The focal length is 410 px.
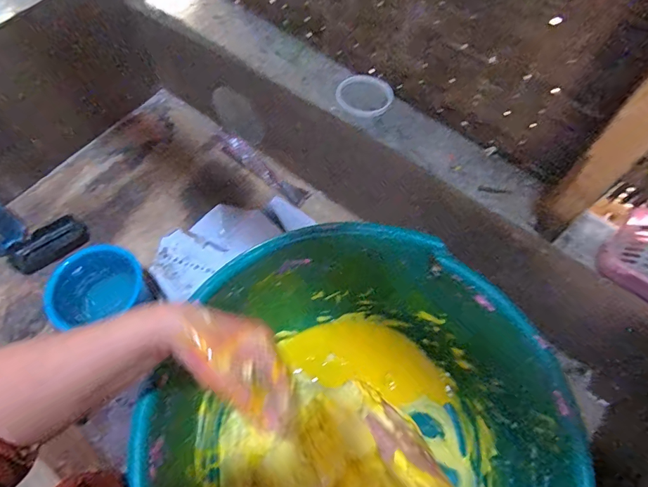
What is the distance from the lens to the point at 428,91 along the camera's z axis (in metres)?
0.65

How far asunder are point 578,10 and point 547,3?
0.03 metres

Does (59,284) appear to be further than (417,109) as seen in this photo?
No

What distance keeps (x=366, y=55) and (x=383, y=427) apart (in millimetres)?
570

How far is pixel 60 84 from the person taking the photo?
0.70 metres

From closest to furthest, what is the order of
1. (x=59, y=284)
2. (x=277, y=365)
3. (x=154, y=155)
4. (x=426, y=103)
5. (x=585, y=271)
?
(x=277, y=365) < (x=585, y=271) < (x=59, y=284) < (x=426, y=103) < (x=154, y=155)

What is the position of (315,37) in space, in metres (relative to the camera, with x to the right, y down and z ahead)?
(-0.016, -0.364, 0.730)

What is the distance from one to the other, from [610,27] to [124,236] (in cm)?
71.0

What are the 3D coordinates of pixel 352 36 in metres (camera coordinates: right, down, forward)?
(0.047, -0.339, 0.676)

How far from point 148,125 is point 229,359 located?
628 mm

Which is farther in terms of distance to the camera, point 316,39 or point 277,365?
point 316,39

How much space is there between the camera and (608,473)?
430 millimetres

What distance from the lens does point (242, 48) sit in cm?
76.6

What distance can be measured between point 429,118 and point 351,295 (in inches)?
12.37

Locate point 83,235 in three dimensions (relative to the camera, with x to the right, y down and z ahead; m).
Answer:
(-0.399, -0.013, 0.683)

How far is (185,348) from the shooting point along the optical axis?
306 mm

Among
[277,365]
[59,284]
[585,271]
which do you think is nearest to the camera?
[277,365]

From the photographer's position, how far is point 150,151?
765 millimetres

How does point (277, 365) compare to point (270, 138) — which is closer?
point (277, 365)

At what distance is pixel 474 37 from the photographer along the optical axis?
1.732 feet

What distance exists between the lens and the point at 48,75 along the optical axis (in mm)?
672

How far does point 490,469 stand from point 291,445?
25.5 centimetres

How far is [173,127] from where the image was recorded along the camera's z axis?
2.608ft
